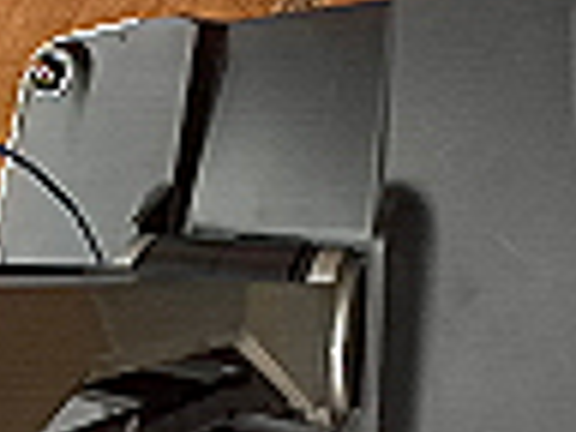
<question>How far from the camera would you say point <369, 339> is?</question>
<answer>0.367 meters</answer>
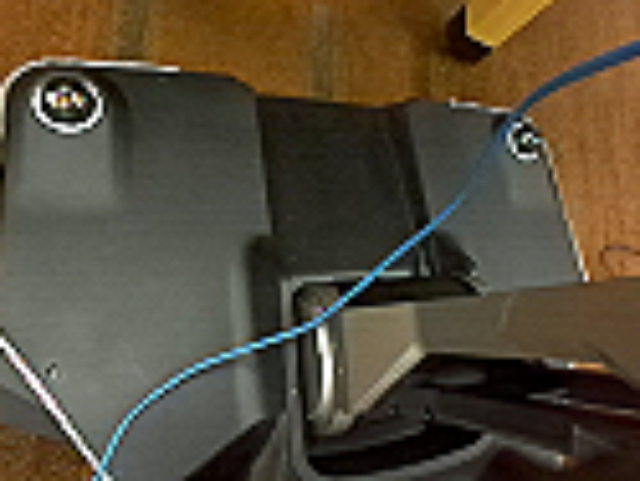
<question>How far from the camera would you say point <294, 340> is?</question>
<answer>0.391 meters</answer>
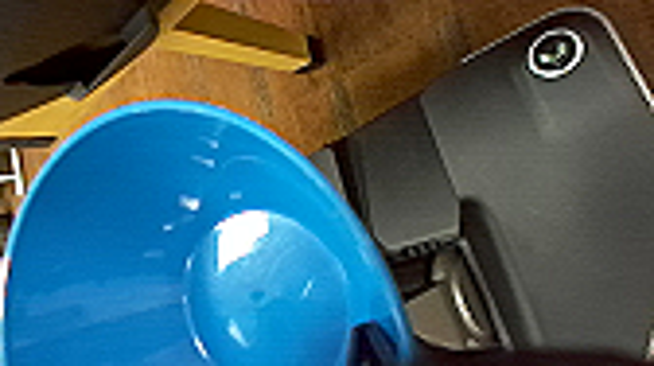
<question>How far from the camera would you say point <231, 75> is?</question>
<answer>1.210 meters</answer>
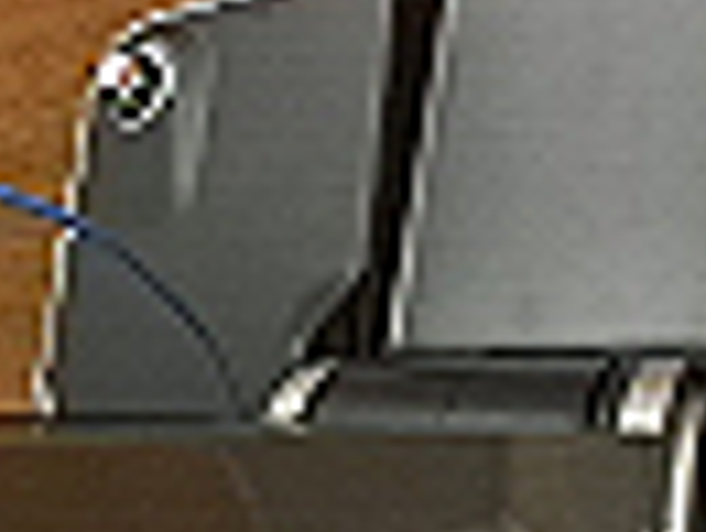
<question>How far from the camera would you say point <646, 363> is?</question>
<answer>0.342 meters</answer>
